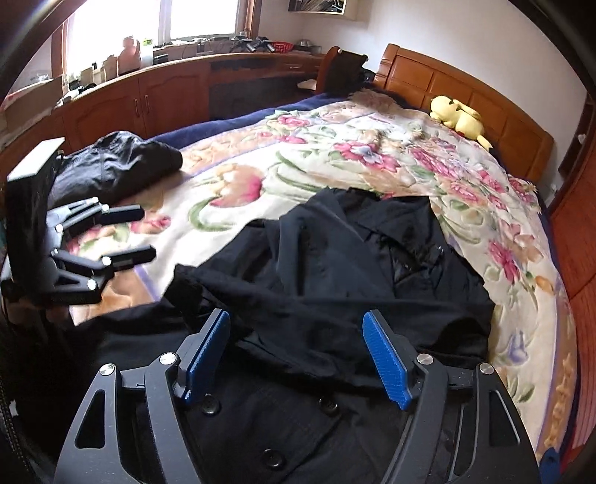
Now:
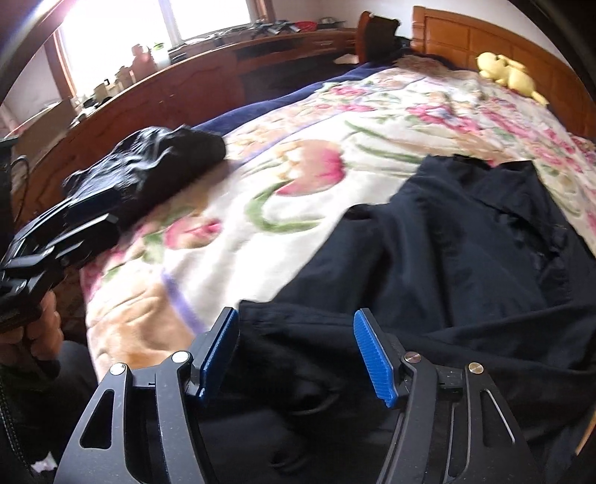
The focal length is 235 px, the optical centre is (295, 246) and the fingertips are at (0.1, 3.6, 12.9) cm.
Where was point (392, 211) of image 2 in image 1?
[278, 225]
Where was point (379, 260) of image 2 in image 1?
[261, 253]
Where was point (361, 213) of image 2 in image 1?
[259, 224]
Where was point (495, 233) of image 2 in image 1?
[359, 246]
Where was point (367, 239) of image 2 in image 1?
[258, 240]
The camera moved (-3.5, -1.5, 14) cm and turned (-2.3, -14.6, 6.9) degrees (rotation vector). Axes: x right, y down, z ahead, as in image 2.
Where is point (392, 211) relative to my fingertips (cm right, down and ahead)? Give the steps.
In image 1: (278, 225)
Lens distortion: too large to triangulate
Depth ≈ 21.6 cm
Right of the camera ≈ 9.6 cm
Down from the camera ≈ -3.5 cm
From the fingertips = (right, down, depth) - fingertips = (9.6, -3.5, 21.6) - (0.1, 3.6, 12.9) = (9.5, -7.1, 8.7) cm
Would the fingertips close on that exact spot? no
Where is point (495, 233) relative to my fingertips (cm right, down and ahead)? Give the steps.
In image 1: (359, 246)
Lens distortion: too large to triangulate
Depth ≈ 18.2 cm
Right of the camera ≈ 21.4 cm
Down from the camera ≈ -1.4 cm
From the fingertips = (right, down, depth) - fingertips = (21.4, -1.4, 18.2) - (0.1, 3.6, 12.9) = (21.3, -5.0, 5.3) cm
Would the fingertips close on that exact spot? no
